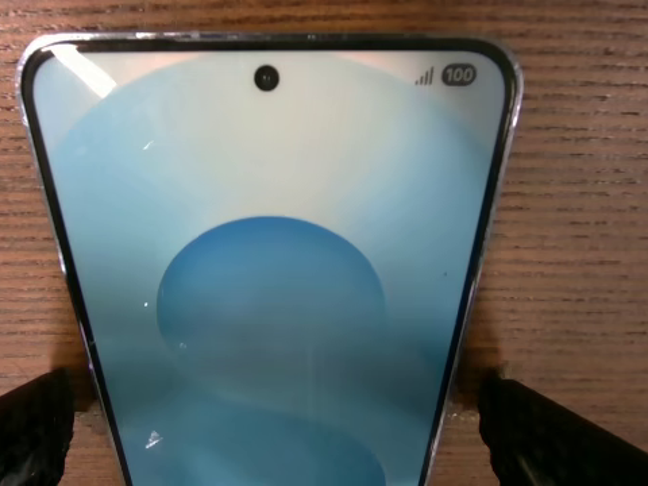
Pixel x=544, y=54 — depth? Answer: 7.2 centimetres.
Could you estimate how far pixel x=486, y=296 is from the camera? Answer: 9.2 centimetres.
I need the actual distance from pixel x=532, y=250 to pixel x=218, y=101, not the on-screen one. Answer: 6.5 centimetres.
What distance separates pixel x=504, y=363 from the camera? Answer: 10.1 centimetres.
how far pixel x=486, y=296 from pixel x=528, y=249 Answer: 1.2 centimetres.
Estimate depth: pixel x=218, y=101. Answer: 6.2 centimetres.
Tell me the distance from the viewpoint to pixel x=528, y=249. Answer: 8.8 centimetres.
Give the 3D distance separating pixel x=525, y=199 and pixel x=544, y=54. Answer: 2.5 centimetres.
